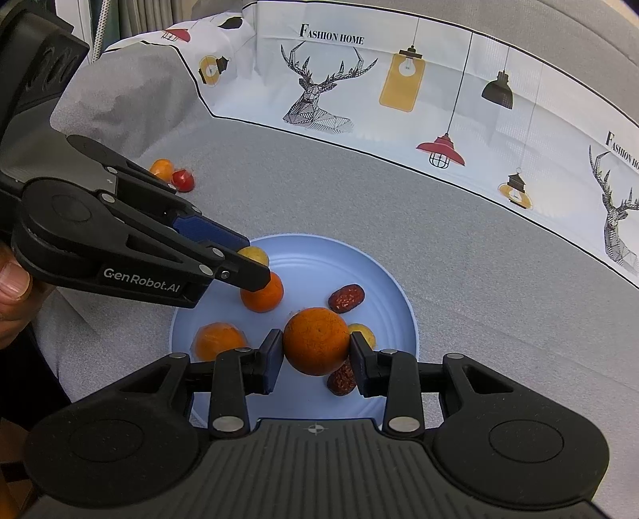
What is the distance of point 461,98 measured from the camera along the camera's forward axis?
1.310 feet

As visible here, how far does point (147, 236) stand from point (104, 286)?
0.036m

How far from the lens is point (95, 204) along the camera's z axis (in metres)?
0.097

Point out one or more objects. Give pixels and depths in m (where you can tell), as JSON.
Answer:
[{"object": "large orange", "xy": [316, 341], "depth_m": 0.131}, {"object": "small orange fruit", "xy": [262, 296]}, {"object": "red date", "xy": [346, 298], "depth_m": 0.252}, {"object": "light blue plate", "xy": [383, 288], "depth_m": 0.259}, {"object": "wrapped orange fruit", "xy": [218, 341], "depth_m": 0.205}, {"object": "yellow-green round fruit", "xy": [256, 256]}]

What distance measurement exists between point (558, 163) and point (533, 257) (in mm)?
216

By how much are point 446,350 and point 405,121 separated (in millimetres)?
378

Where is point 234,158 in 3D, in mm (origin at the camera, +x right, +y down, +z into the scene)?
(-120, -160, 404)

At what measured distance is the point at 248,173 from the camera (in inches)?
15.04

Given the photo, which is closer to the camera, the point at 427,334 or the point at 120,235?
the point at 120,235

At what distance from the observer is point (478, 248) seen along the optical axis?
1.049 feet

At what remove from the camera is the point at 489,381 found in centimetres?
7.3

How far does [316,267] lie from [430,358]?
0.444ft

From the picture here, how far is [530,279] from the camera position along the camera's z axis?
29.6 centimetres

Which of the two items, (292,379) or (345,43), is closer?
(292,379)

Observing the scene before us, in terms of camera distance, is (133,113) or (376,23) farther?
(376,23)

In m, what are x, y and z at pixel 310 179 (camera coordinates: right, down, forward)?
(-0.009, -0.116, 0.378)

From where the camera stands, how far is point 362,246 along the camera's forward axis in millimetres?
315

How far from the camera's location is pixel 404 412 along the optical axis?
63mm
